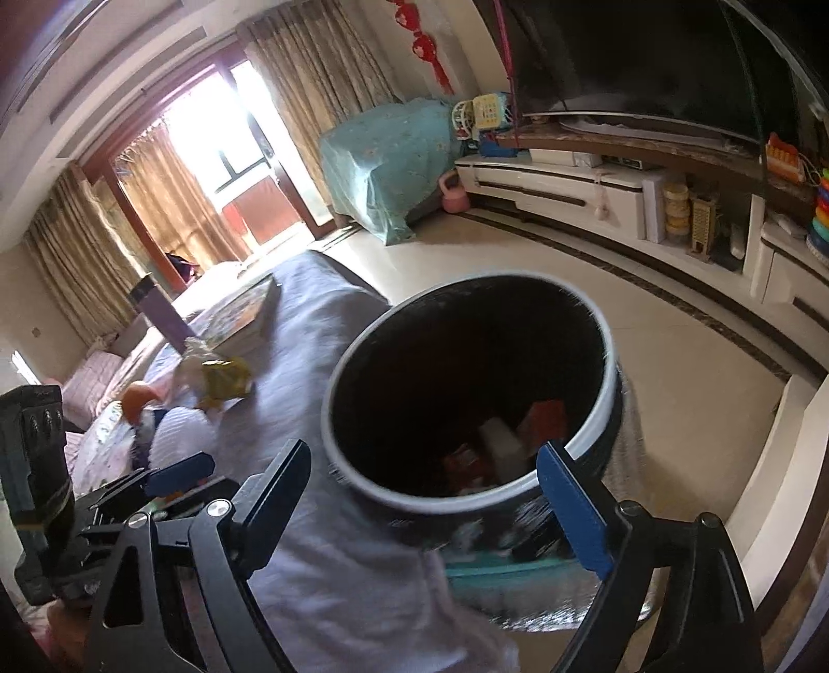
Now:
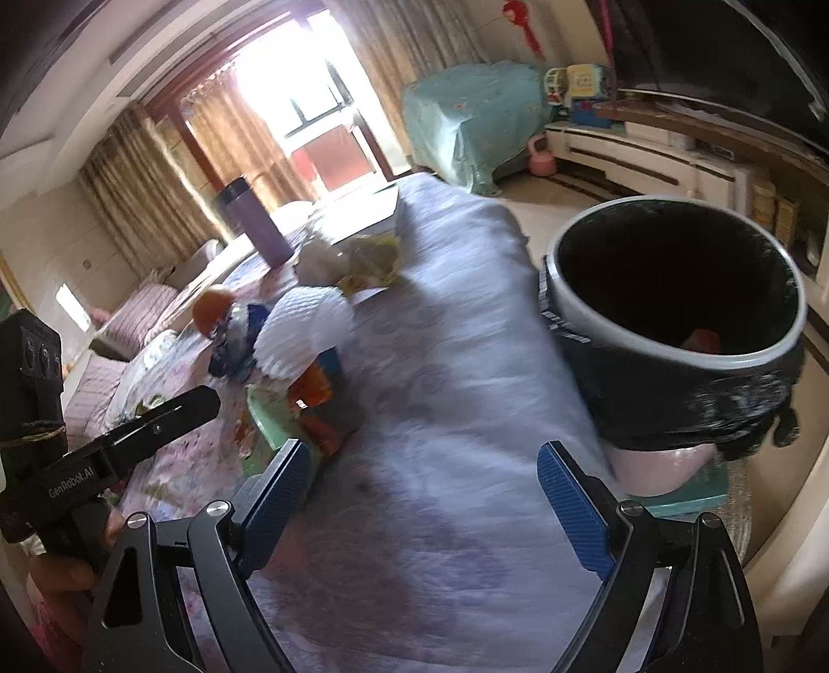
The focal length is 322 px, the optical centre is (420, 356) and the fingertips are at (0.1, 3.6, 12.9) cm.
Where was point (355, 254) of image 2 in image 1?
[211, 377]
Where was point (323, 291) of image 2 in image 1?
[186, 415]
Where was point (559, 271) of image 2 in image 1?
[333, 399]
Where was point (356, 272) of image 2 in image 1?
[214, 391]
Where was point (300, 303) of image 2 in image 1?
[171, 427]
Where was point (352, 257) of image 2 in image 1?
[209, 379]
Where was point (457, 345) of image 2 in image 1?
[265, 464]
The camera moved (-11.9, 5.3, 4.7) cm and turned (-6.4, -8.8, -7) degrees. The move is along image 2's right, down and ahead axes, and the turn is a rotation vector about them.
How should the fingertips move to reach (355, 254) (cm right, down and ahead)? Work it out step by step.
In image 1: (211, 377)
Lens distortion: too large to triangulate
Depth by eye ≈ 26.5 cm
Right of the camera ≈ -5.7 cm
Down from the camera ≈ -8.9 cm
Offset = (right, down, depth) - fingertips = (-5.7, -8.9, 26.5) - (0.1, 3.6, 12.9) = (-5.8, -12.5, 13.6) cm
Would the fingertips close on that exact spot? no
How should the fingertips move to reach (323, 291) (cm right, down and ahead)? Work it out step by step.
In image 1: (186, 415)
Lens distortion: too large to triangulate
Depth by eye ≈ 24.2 cm
Right of the camera ≈ -7.7 cm
Down from the camera ≈ -5.2 cm
Offset = (right, down, depth) - fingertips = (-7.7, -5.2, 24.2) - (0.1, 3.6, 12.9) = (-7.8, -8.8, 11.3) cm
Would the fingertips close on that exact spot? no
